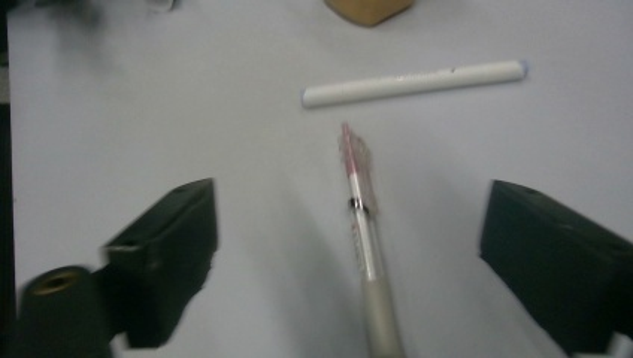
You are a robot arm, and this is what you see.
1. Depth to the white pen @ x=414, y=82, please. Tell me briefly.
Depth: 20.7 centimetres.
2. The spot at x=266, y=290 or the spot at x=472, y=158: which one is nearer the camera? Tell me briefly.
The spot at x=266, y=290, I think.
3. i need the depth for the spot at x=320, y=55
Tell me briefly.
Estimated at 24.5 centimetres.
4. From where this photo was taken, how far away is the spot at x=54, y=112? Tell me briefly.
The depth is 24.5 centimetres.
